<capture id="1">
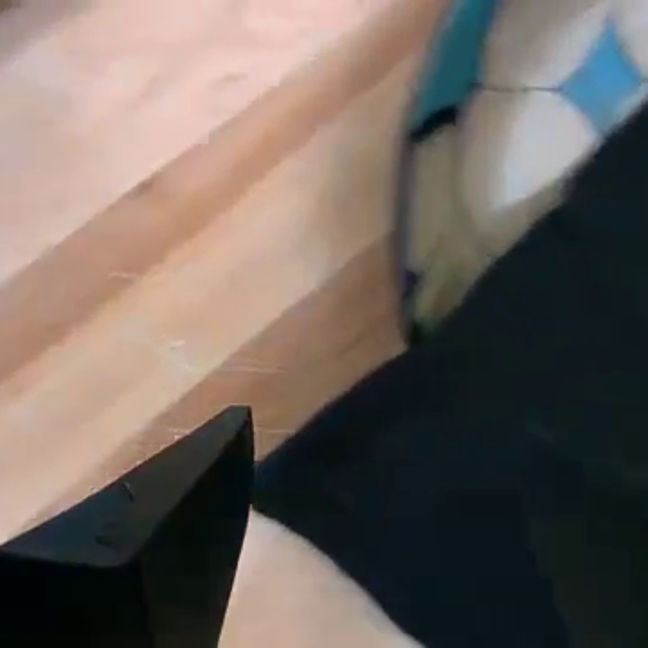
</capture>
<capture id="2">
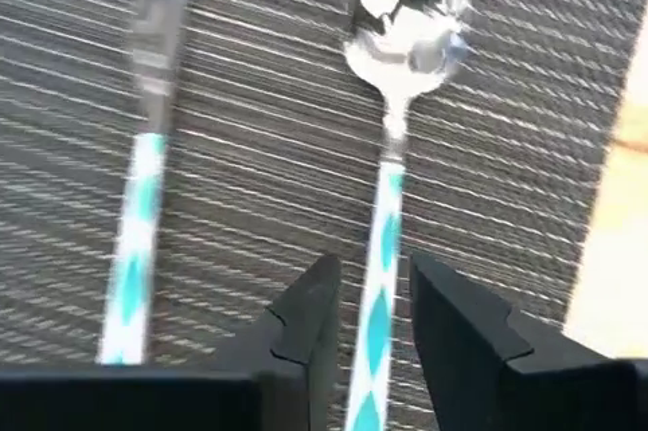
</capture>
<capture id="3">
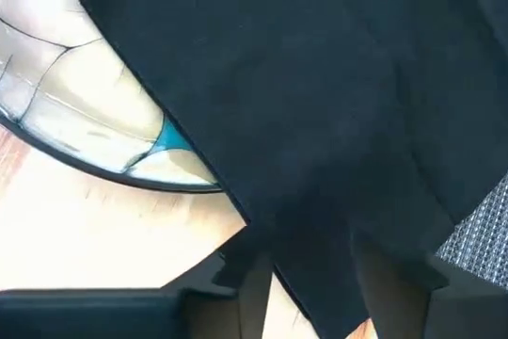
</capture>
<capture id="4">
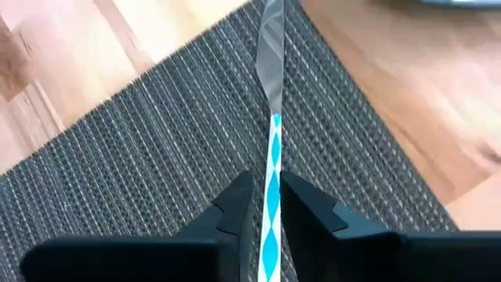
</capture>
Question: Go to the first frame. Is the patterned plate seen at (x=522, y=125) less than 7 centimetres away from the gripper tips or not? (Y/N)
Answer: N

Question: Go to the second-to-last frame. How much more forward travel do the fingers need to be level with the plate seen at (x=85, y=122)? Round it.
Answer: Around 3 centimetres forward.

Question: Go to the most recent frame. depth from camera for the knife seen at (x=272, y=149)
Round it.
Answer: It's 17 centimetres away.

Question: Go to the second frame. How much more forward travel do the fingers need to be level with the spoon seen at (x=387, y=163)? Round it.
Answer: About 6 centimetres.

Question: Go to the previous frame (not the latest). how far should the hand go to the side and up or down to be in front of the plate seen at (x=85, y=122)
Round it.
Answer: Slide 9 centimetres to the left and 3 centimetres up.

